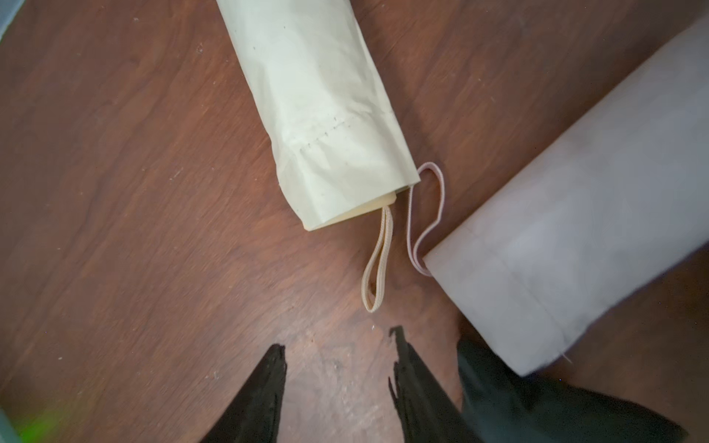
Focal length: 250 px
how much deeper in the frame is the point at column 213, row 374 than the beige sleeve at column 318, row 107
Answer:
Just about 0.054 metres.
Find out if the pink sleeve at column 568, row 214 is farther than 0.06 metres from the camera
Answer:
Yes.
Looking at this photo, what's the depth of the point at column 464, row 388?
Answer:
Close to 0.128 metres.
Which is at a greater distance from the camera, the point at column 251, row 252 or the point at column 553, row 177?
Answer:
I think the point at column 251, row 252.
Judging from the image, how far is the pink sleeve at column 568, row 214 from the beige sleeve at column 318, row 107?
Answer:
It comes to 0.114 metres.
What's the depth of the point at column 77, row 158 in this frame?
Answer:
The depth is 0.190 metres.
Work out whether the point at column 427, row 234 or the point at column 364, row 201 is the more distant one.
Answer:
The point at column 427, row 234 is deeper.
